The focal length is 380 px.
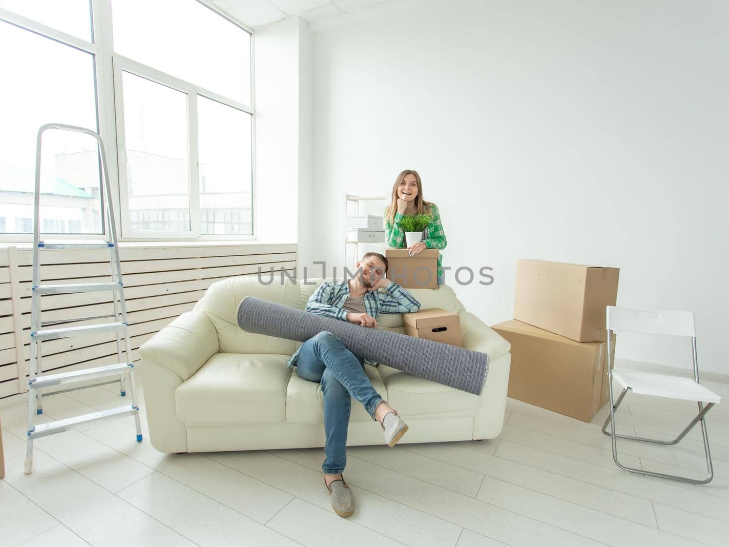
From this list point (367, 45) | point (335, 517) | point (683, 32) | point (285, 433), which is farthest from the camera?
point (367, 45)

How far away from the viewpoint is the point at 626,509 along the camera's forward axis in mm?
1498

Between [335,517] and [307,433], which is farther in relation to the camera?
[307,433]

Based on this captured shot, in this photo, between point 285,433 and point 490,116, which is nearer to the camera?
point 285,433

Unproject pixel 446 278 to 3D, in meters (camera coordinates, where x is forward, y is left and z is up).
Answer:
(3.74, -0.82, -0.05)

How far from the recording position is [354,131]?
161 inches

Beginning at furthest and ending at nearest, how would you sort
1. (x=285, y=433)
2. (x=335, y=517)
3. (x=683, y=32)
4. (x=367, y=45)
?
(x=367, y=45)
(x=683, y=32)
(x=285, y=433)
(x=335, y=517)

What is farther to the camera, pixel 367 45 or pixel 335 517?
pixel 367 45

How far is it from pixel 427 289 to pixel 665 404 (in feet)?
5.75

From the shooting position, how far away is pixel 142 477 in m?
1.68

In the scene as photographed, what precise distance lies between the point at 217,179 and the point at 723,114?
4391 millimetres

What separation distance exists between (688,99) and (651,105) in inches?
8.5

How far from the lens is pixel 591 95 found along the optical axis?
2950 mm

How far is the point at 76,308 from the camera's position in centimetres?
255

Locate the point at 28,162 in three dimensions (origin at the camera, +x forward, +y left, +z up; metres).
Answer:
(2.68, 2.30, 0.76)

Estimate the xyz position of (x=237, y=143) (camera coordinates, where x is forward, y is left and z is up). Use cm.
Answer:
(439, 144, 148)

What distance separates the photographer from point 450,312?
2179mm

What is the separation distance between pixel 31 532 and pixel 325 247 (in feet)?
11.1

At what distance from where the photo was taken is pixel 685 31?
264 cm

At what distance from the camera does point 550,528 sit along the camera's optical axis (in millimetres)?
1401

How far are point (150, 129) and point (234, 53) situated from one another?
1.47 meters

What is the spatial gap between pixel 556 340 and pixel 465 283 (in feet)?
4.58

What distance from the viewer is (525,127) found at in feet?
10.5
